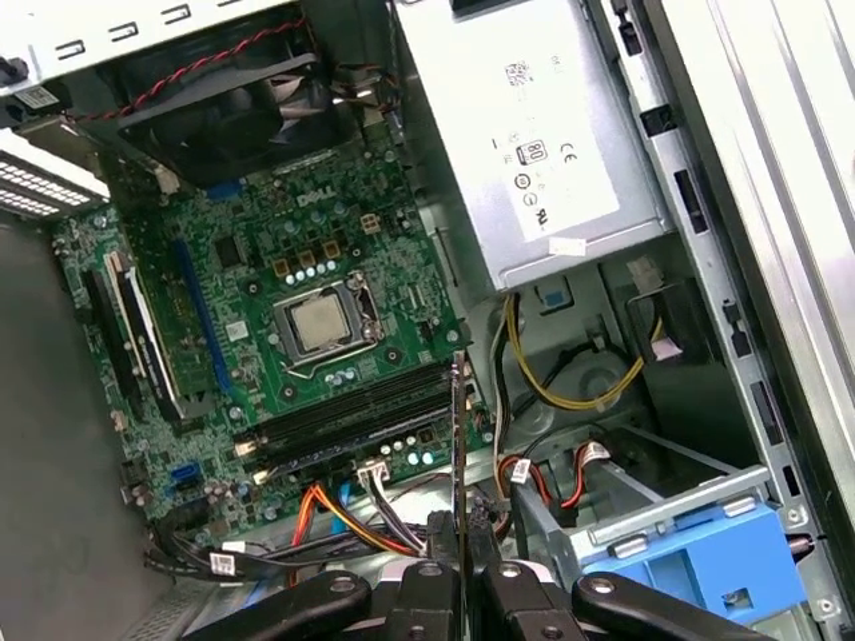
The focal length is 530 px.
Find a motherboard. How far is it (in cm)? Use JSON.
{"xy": [274, 334], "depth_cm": 35.6}
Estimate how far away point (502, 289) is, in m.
0.223
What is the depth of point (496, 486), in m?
0.364
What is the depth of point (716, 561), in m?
0.208
